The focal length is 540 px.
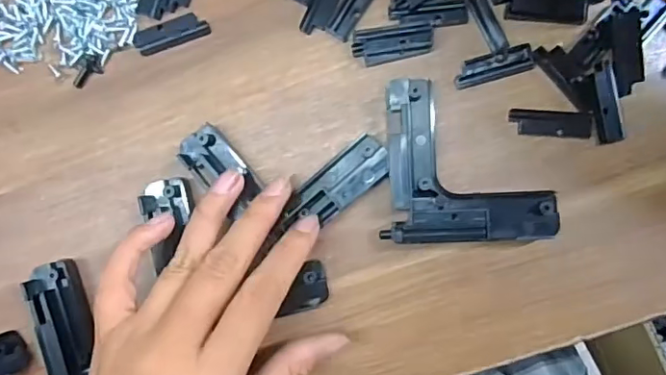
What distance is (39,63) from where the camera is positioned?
271 mm

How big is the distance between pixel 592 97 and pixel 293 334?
6.85 inches

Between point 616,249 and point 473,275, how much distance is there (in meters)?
0.07

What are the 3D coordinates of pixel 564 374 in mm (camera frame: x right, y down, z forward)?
(197, 159, 459)

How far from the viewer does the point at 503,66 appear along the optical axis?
0.817 feet

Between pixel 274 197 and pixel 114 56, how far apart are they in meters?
0.11

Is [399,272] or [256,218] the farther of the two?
[399,272]

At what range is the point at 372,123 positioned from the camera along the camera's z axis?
0.26m

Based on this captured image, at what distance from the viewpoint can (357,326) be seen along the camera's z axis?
0.26 metres

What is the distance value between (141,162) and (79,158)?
0.106 ft

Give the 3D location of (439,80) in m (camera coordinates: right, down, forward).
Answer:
(0.050, -0.050, 0.253)

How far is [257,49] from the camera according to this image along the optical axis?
10.31 inches

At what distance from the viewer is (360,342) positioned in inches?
10.14

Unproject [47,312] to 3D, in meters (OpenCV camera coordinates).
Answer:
(-0.137, 0.060, 0.259)

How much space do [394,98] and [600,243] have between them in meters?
0.12

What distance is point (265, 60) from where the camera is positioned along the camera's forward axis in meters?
0.26

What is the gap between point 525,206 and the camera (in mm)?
244

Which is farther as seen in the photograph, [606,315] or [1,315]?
[1,315]

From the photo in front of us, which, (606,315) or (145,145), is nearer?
(606,315)

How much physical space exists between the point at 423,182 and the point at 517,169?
4.5 centimetres

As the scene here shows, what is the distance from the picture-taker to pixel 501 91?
249mm
